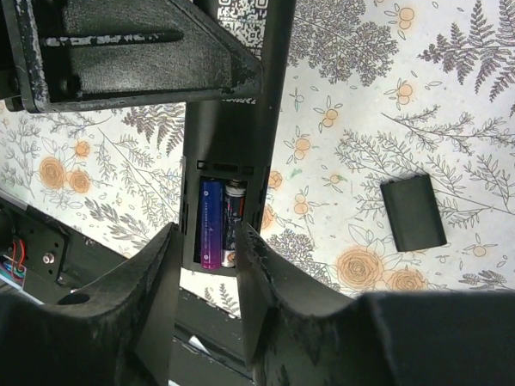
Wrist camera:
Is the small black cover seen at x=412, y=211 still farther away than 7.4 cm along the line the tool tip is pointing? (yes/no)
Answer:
yes
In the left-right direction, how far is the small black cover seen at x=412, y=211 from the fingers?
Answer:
About 174 mm to the right, I think.
